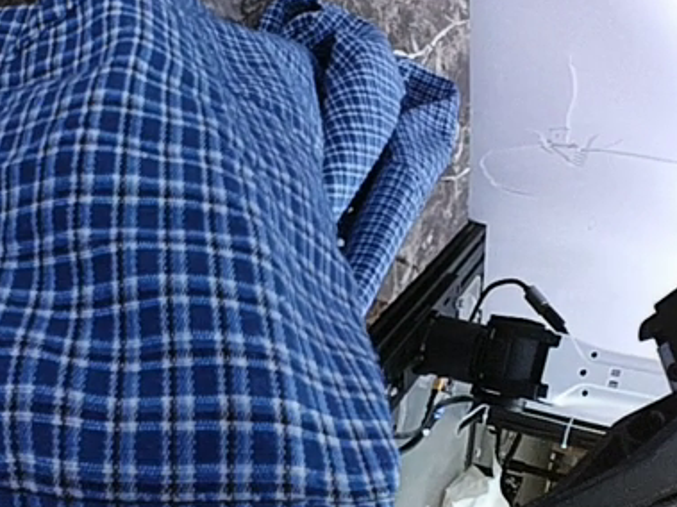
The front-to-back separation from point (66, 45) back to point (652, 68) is 18.7 in.
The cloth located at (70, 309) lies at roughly 3.3 in from the camera.
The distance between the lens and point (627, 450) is 5.6 in.
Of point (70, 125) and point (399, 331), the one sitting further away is point (399, 331).
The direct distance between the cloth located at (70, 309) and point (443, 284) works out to 23.5 in.
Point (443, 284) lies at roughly 26.0 in from the camera.
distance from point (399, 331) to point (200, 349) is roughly 20.0 in
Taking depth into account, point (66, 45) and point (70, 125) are 1.2 in apart.
